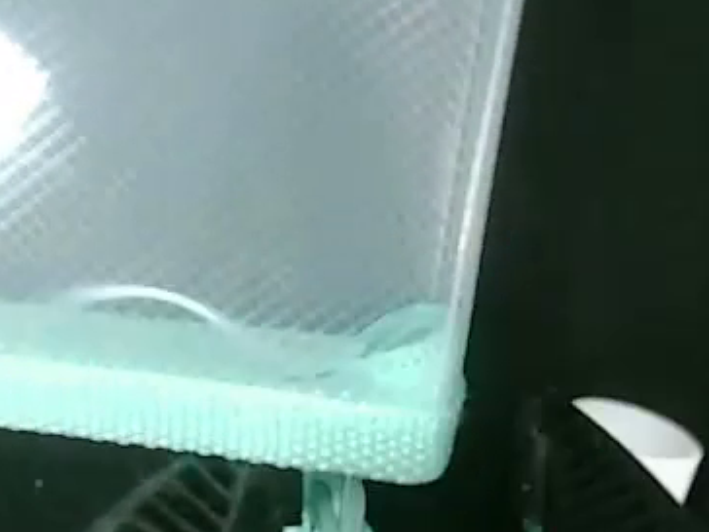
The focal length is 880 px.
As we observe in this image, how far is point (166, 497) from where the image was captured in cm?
10.4

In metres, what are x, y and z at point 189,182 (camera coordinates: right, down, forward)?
(-0.024, -0.012, 0.131)

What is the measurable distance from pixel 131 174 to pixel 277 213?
22mm

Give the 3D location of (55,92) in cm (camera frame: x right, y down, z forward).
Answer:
(-4.2, -2.5, 12.8)

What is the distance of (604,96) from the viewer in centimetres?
12.8

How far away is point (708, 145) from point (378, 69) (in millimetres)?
50

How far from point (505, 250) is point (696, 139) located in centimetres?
3.2

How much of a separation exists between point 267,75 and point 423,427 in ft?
0.180

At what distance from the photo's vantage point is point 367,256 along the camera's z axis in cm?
13.3

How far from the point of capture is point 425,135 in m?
0.129

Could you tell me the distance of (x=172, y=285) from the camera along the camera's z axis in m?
0.135

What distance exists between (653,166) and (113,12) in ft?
0.263

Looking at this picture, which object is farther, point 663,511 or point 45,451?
point 45,451

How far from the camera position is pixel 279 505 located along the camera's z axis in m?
0.116

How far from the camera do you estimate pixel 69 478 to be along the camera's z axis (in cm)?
14.2

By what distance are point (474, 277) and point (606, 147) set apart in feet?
0.089

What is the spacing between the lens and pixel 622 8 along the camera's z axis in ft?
0.413

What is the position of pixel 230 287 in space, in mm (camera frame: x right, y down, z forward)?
(-19, 3, 134)

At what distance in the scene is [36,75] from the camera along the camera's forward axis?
0.128 m
